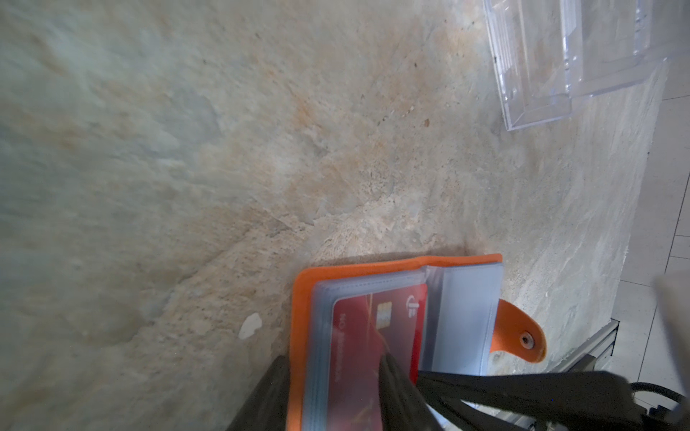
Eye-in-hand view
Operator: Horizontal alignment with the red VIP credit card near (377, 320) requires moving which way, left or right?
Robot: Right
